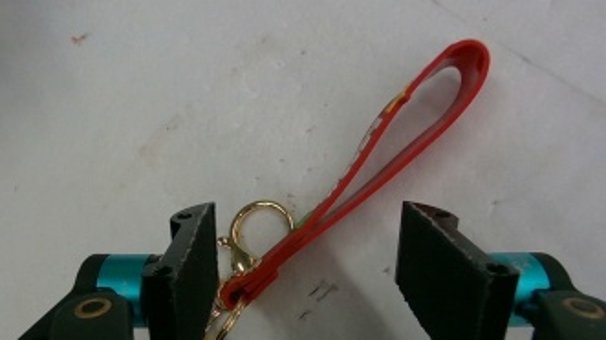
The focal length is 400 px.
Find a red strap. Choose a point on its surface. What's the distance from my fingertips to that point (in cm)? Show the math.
Where the fingertips would meet: pixel (298, 242), depth ≈ 11.2 cm
Red strap: pixel (465, 57), depth ≈ 12.9 cm
Ahead = object depth - fingertip depth = 12.9 - 11.2 = 1.7 cm
Right of the fingertips ≈ 5.6 cm
Down from the fingertips ≈ -5.9 cm
Straight-line distance = √(ahead² + right² + down²) = √(1.7² + 5.6² + (-5.9)²) = 8.3 cm
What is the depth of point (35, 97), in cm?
20.7
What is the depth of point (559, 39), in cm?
12.5
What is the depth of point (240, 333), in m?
0.131
